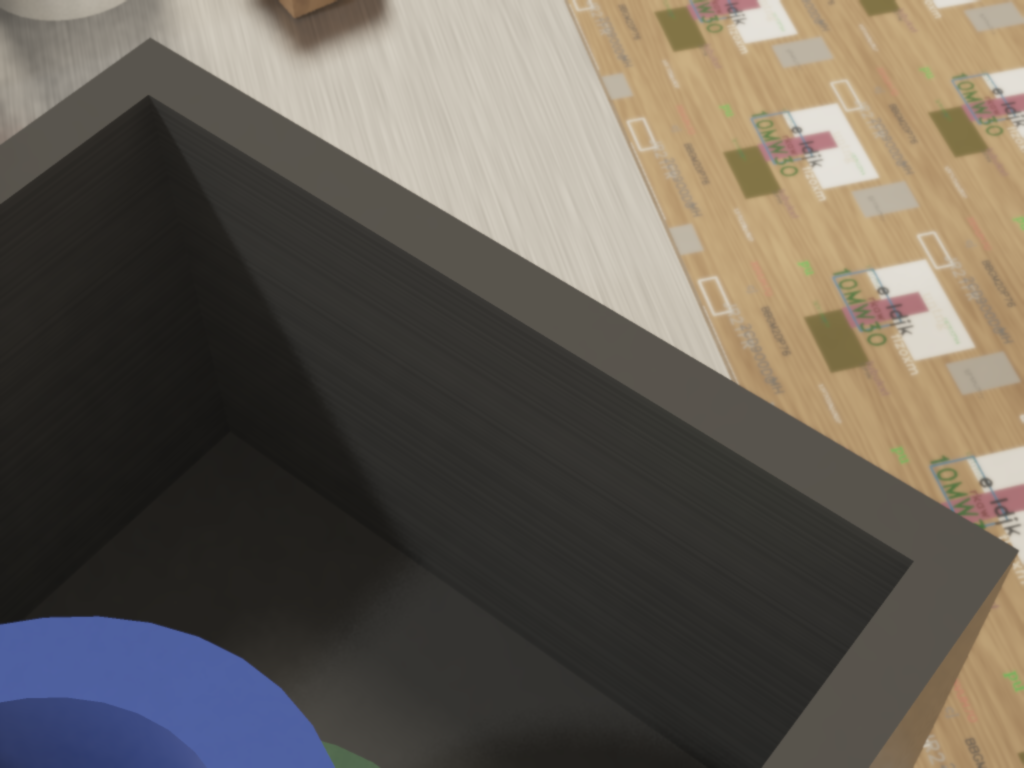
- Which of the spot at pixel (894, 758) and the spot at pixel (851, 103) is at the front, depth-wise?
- The spot at pixel (894, 758)
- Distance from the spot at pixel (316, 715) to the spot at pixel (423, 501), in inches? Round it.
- 2 inches
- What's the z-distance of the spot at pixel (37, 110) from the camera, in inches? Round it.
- 19 inches
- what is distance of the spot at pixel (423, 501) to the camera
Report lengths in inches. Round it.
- 14 inches
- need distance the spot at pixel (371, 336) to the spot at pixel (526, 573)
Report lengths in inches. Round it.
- 3 inches
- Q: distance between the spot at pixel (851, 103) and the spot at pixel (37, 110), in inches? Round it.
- 55 inches
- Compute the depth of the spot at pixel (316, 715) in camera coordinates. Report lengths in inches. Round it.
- 14 inches
